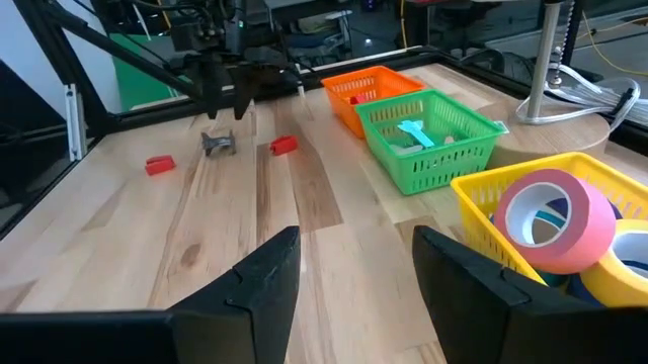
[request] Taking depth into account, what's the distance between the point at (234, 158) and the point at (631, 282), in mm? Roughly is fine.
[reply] 444 millimetres
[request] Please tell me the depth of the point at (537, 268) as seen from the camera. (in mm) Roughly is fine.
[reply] 193 millimetres
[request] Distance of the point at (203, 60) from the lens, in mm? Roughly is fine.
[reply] 472 millimetres
